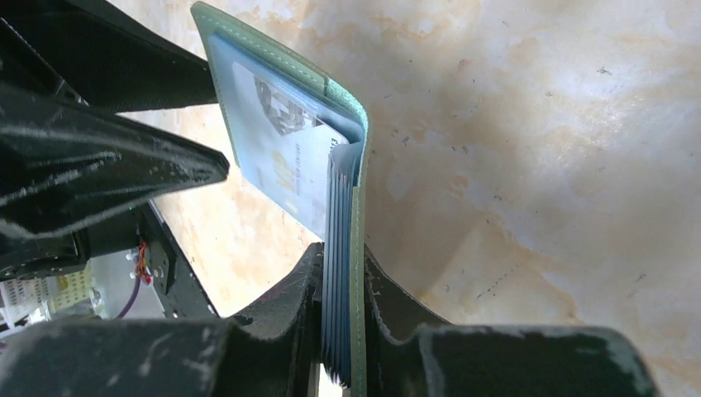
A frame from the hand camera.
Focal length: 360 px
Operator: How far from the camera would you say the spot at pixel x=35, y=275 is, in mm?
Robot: Approximately 358 millimeters
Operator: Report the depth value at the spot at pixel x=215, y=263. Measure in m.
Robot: Approximately 0.332 meters
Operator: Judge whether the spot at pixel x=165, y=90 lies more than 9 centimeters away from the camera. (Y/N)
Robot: Y
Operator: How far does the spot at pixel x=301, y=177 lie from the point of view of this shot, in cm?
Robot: Approximately 14.9 centimeters
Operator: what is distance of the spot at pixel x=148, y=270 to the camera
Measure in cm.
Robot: Approximately 46.0 centimeters
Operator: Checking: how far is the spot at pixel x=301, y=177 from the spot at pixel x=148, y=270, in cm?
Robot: Approximately 40.7 centimeters
